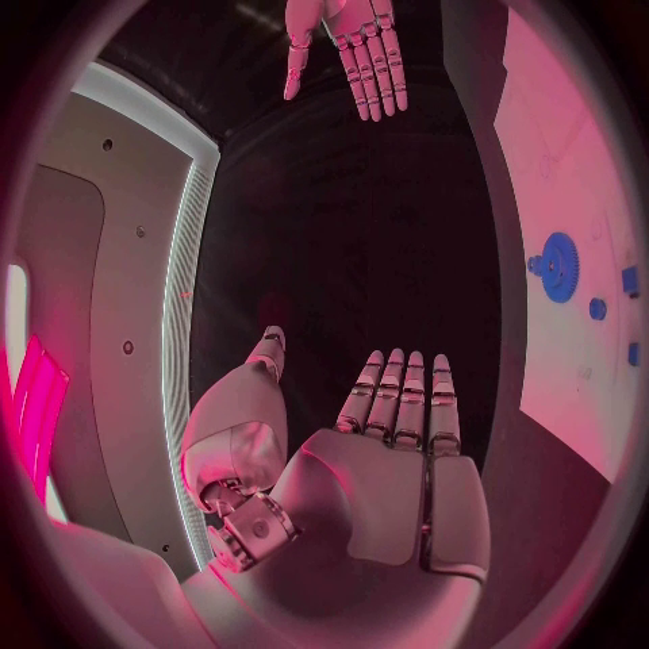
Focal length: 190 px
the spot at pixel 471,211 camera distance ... 18 inches.
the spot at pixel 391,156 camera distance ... 23 inches.
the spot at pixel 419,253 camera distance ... 21 inches.
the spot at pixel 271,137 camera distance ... 33 inches.
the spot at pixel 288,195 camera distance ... 30 inches.
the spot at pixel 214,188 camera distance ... 41 inches.
